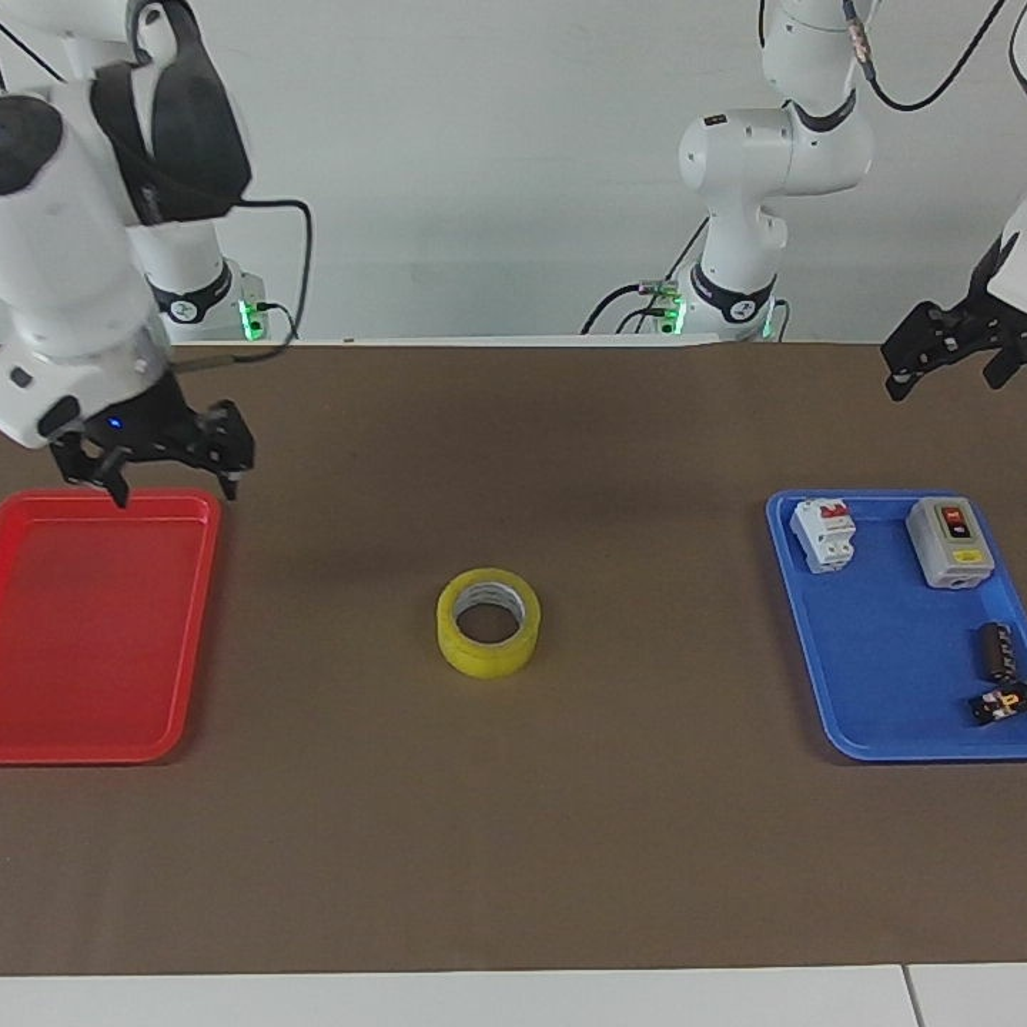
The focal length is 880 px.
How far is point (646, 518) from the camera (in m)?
1.08
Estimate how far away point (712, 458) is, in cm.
113.5
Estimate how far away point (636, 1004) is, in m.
0.77
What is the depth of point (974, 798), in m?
0.88
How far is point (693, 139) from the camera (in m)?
1.12
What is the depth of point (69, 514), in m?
1.05
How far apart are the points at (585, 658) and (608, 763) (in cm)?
12.0
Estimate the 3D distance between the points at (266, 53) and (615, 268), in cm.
83.7
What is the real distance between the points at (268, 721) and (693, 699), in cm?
45.2
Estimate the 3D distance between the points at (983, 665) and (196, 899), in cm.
85.2
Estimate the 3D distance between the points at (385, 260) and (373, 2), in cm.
53.1
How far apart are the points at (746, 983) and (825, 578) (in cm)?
45.1
